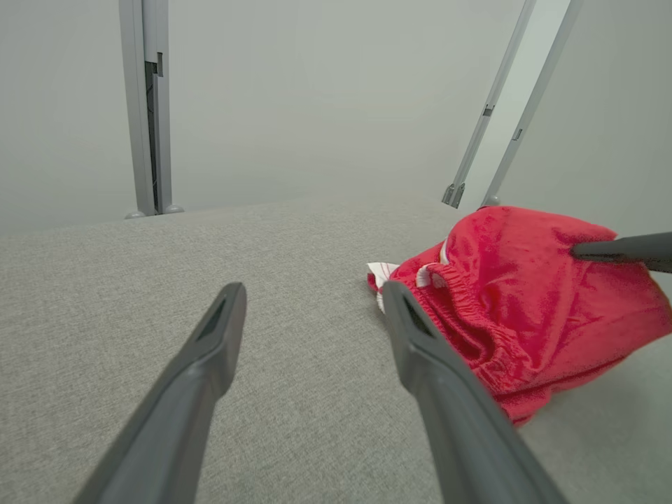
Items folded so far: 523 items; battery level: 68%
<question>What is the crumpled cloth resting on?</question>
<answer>The crumpled cloth is resting on a grey, speckled surface.</answer>
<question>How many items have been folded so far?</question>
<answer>So far, 523 items have been folded.</answer>
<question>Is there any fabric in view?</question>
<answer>Yes, there is.</answer>
<question>Distance of the garment @ (518, 300) from the lens, in cm?</question>
<answer>Around 22.9 cm.</answer>
<question>Give the depth of pixel (236, 36) relative to the camera. Report lengths in cm.</question>
<answer>Around 58.7 cm.</answer>
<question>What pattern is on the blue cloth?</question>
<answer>The cloth is red, not blue, and looks plain.</answer>
